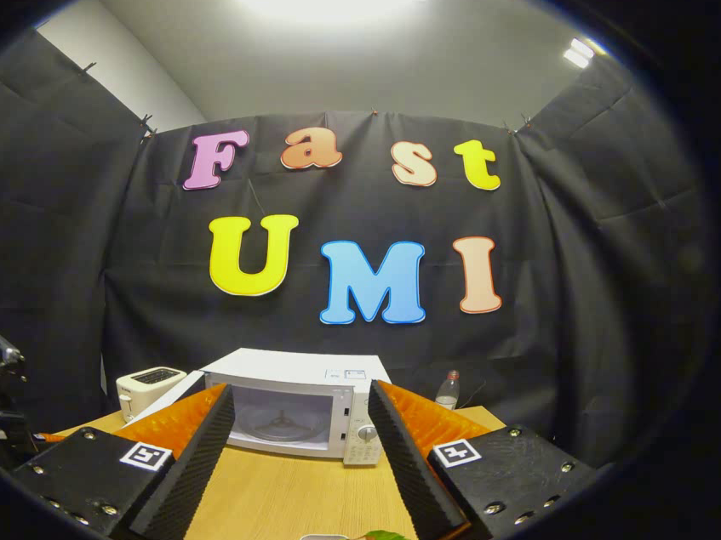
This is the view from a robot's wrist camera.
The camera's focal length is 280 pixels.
Query: The toaster near (x=150, y=389) is how far from the camera? A rough figure will do.
Result: approx. 43 centimetres
Query: Compute the depth of point (x=511, y=329) in camera coordinates. A rough figure will do.
Result: approx. 85 centimetres
Query: how far between the bottle near (x=448, y=390) and point (x=372, y=321)
A rough figure will do.
Result: approx. 34 centimetres
